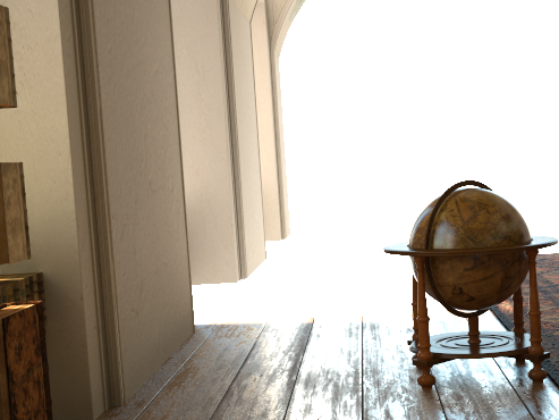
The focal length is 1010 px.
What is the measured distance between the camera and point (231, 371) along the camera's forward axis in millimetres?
8128

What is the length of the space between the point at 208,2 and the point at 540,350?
8940mm

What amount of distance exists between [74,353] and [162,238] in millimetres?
2404

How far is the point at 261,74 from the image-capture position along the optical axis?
73.3ft

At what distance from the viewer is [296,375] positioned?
7.83m

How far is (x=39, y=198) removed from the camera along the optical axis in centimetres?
675

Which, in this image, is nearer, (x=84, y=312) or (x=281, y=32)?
(x=84, y=312)

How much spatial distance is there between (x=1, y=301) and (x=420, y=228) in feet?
9.69

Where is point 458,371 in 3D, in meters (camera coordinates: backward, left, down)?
(-7.52, -1.36, 1.22)

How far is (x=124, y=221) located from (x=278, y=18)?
15.5 meters

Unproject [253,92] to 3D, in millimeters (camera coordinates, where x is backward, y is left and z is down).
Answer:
(-17782, 453, -2053)

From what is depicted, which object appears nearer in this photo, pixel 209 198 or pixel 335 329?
pixel 335 329

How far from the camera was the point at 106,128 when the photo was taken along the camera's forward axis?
24.0ft

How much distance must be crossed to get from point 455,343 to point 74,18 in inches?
141

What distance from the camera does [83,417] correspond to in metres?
6.79

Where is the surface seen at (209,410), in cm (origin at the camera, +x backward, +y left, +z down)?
(-686, 48, 137)

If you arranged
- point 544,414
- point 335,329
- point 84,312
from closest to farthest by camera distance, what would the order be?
1. point 544,414
2. point 84,312
3. point 335,329

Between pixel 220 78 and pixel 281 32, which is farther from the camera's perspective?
pixel 281 32

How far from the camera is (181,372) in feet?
27.0

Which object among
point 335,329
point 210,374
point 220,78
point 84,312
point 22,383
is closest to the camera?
point 22,383

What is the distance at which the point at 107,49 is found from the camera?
7.51 metres

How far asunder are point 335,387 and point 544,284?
5449mm

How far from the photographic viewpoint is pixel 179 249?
32.3ft
